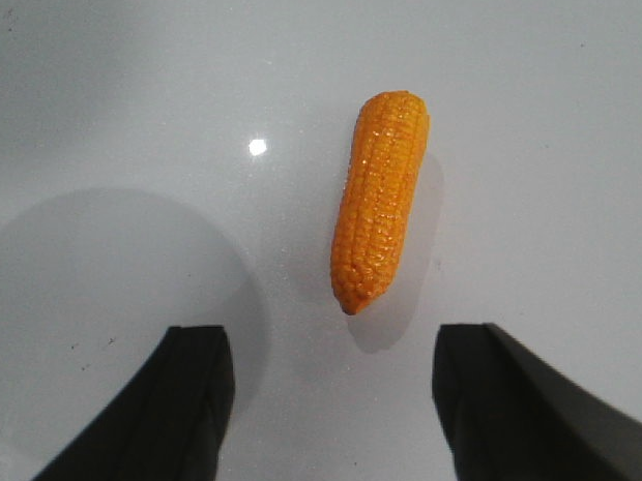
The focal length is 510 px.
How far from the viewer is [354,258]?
27.4 cm

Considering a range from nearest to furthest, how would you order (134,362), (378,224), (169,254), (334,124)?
1. (378,224)
2. (134,362)
3. (169,254)
4. (334,124)

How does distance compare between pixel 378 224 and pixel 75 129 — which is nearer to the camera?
pixel 378 224

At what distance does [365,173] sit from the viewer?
28.5 cm

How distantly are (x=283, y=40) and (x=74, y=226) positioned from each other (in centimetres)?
19.5

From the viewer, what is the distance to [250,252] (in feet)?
1.042

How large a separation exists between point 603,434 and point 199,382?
0.213 ft

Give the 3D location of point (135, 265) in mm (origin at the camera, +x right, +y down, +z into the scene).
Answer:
(-116, 15, 321)

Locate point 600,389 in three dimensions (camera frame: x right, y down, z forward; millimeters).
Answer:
(147, 79, 274)

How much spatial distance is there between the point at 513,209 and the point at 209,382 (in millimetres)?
261

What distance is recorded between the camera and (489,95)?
0.342m

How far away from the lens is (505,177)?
1.050 feet

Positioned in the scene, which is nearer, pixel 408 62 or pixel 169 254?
pixel 169 254

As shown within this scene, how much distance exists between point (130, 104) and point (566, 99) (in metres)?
0.298

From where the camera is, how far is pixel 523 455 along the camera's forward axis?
0.260ft

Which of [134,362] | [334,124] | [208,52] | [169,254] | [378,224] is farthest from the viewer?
[208,52]

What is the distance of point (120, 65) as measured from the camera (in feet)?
1.236

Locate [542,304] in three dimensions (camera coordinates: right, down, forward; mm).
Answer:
(125, 36, 292)

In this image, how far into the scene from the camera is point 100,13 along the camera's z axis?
0.397m

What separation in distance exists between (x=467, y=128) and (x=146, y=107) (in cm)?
22.3

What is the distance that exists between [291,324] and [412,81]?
186 mm

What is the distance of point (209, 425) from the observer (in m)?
0.094

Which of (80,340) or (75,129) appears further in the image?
(75,129)
